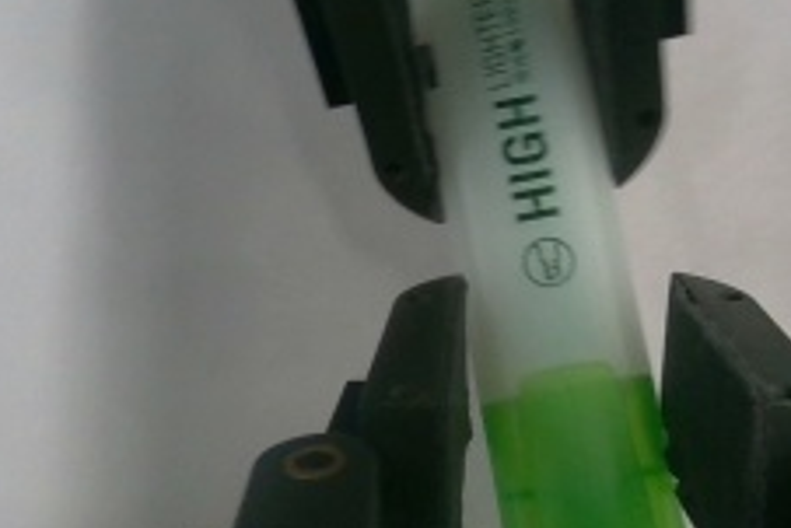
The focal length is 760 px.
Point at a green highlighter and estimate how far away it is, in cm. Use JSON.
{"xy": [586, 484], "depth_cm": 8.1}
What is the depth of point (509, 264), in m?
0.084
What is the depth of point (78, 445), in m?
0.139
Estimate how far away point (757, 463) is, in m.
0.071
